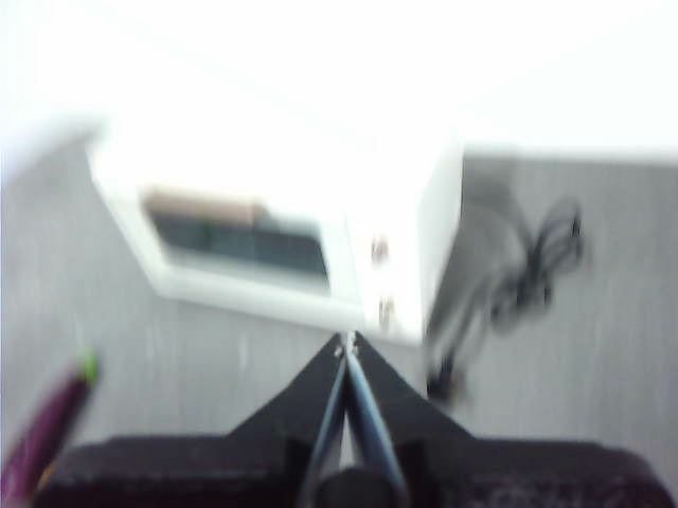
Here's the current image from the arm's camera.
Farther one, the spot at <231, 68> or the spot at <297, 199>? spot at <231, 68>
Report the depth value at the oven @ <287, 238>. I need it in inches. 19.1
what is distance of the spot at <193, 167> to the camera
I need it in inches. 18.2
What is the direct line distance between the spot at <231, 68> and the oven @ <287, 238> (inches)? 18.6
